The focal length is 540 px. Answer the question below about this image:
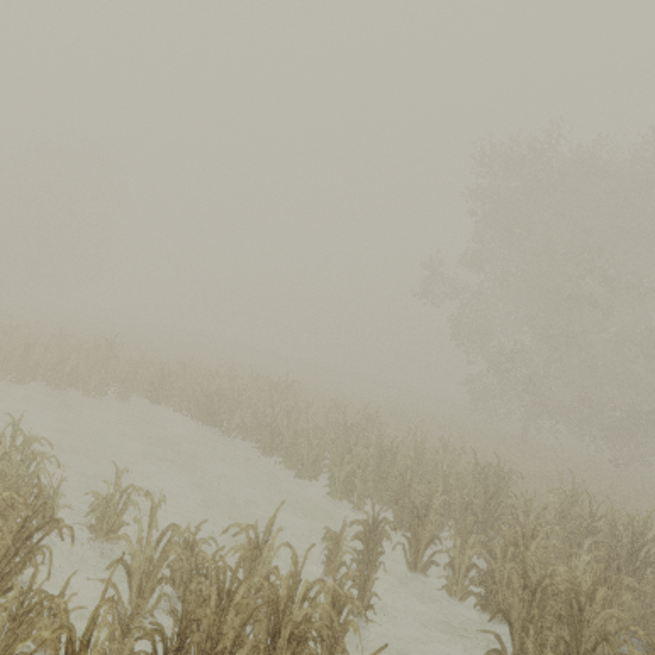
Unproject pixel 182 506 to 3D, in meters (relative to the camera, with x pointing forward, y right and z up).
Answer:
(12.10, -3.25, -3.96)

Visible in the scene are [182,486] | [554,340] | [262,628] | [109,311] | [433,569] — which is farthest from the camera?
[109,311]

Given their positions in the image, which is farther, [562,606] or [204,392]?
[204,392]

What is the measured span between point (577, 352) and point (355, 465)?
20704 millimetres

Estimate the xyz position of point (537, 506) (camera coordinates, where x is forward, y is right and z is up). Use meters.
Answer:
(16.46, 6.10, -5.22)

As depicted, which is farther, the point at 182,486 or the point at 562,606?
the point at 182,486

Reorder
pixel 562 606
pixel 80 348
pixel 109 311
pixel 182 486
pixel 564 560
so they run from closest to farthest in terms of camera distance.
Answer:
pixel 562 606, pixel 564 560, pixel 182 486, pixel 80 348, pixel 109 311

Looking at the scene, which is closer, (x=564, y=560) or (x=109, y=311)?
(x=564, y=560)

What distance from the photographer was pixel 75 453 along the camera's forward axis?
45.2 ft

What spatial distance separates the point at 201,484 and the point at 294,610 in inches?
326

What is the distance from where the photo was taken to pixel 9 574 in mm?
5151

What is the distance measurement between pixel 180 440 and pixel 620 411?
2046 centimetres

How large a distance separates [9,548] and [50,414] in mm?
12766

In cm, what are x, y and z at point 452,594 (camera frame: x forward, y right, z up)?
(965, 212, -458)

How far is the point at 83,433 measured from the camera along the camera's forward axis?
15.8 meters

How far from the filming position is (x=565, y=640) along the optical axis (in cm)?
738

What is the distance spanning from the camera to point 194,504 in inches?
488

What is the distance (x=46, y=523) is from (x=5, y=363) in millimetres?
14091

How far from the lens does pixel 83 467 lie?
13.0 meters

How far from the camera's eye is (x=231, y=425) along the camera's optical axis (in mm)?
17473

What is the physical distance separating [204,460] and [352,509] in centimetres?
475
